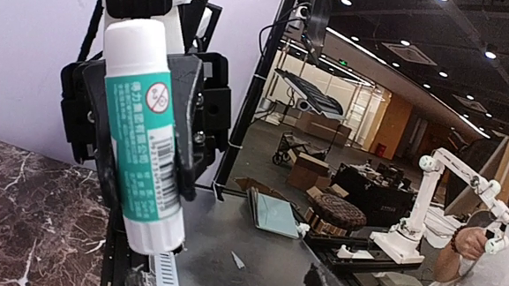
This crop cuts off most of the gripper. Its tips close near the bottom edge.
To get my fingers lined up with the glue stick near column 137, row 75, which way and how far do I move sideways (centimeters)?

2.8 cm to the left

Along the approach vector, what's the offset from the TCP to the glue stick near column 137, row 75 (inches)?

1.1 in

